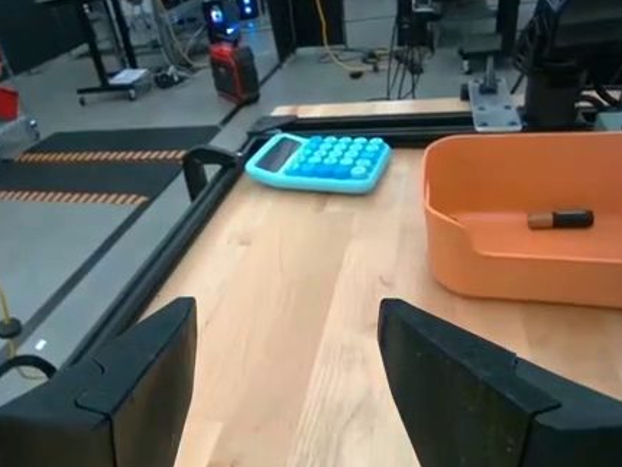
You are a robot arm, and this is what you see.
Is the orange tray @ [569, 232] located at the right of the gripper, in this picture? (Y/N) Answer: Y
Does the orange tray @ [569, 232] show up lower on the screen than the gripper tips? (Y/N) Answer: N
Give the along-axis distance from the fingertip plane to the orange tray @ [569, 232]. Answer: About 28.5 cm
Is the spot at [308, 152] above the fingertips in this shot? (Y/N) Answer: Y
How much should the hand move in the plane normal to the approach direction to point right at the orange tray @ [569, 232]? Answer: 26.2 cm right, 7.9 cm down
